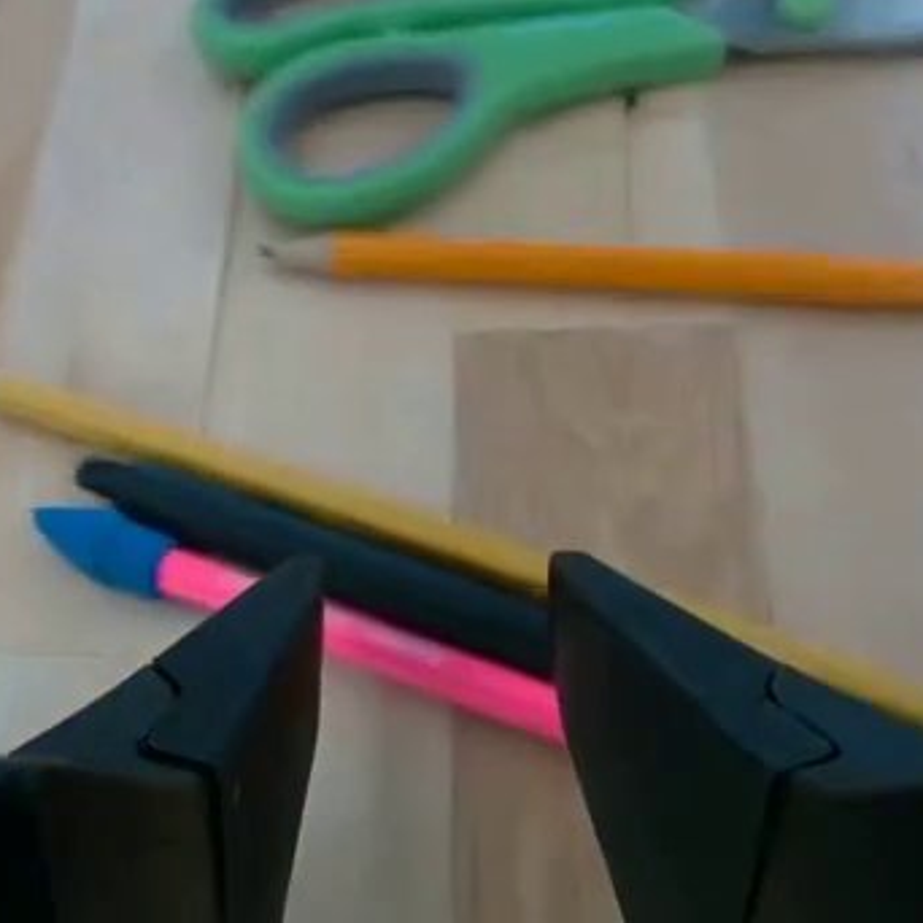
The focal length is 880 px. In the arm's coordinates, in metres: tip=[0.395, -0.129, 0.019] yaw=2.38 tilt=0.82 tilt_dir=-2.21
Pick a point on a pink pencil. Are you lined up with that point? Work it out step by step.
Pink pencil: at (381, 638)
Where the gripper would land if lowered straight down: (446, 636)
Error right in the image ≈ -0.009 m
Error up in the image ≈ 0.000 m
Image right, in the arm's axes = (cos(yaw), sin(yaw)) = (cos(2.38), sin(2.38)) = (-0.724, 0.690)
Image up, in the arm's axes = (-sin(yaw), cos(yaw)) = (-0.690, -0.724)
Move = error right × image right + error up × image up = -0.009 × (-0.724, 0.690) + 0.000 × (-0.690, -0.724) = (0.007, -0.006) m
Target = tip + move = (0.395, -0.129) + (0.007, -0.006) = (0.402, -0.135) m
Distance to move = √(0.007² + (-0.006)²) = 0.009 m
Lined up (within 0.02 m)? 0.009 < 0.02, so yes
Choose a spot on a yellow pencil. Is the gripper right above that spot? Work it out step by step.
Yellow pencil: at (303, 495)
Where the gripper would land if lowered straight down: (446, 636)
Error right in the image ≈ -0.021 m
Error up in the image ≈ 0.024 m
Image right, in the arm's axes = (cos(yaw), sin(yaw)) = (cos(2.38), sin(2.38)) = (-0.724, 0.690)
Image up, in the arm's axes = (-sin(yaw), cos(yaw)) = (-0.690, -0.724)
Move = error right × image right + error up × image up = -0.021 × (-0.724, 0.690) + 0.024 × (-0.690, -0.724) = (-0.001, -0.032) m
Target = tip + move = (0.395, -0.129) + (-0.001, -0.032) = (0.394, -0.161) m
Distance to move = √((-0.001)² + (-0.032)²) = 0.032 m
Lined up (within 0.02 m)? 0.032 ≥ 0.02, so no
